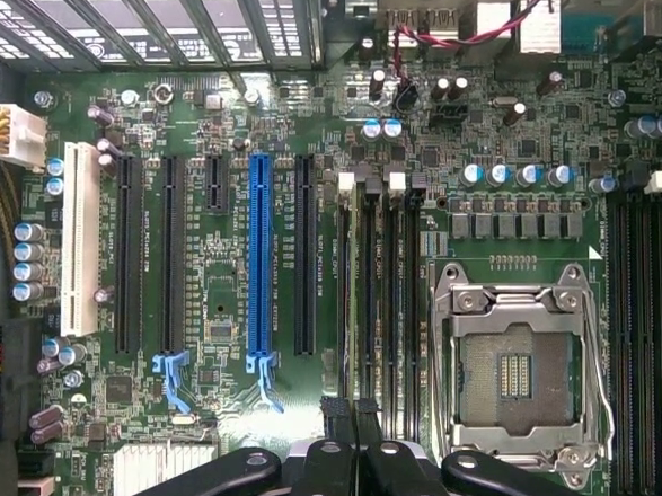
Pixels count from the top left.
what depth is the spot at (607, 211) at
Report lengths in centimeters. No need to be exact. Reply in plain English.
The spot at (607, 211) lies at roughly 21 centimeters from the camera.
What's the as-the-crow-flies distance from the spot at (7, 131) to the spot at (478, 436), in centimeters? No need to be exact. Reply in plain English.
The estimated distance from the spot at (478, 436) to the spot at (7, 131) is 25 centimeters.
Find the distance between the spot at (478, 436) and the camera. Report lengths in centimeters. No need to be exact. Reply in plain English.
Seen from the camera, the spot at (478, 436) lies at a depth of 20 centimeters.
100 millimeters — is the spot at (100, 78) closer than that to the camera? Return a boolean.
False
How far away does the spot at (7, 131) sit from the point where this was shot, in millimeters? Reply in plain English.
The distance from the camera to the spot at (7, 131) is 188 millimeters.
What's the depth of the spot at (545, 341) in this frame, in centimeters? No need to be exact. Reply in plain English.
From where the picture was taken, the spot at (545, 341) is about 20 centimeters away.
